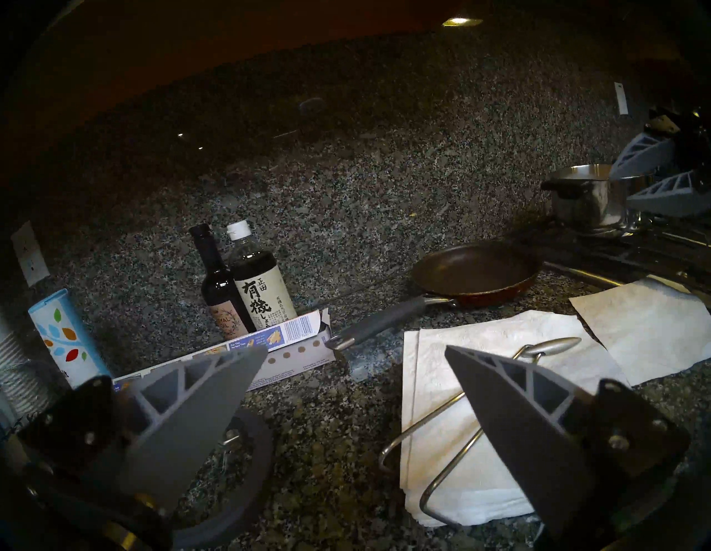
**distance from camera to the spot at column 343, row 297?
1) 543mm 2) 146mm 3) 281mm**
1)

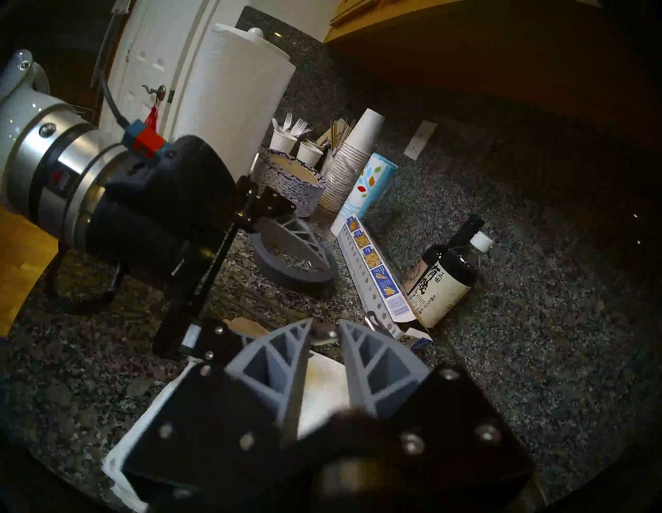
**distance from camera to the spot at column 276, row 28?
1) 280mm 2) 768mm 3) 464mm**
2)

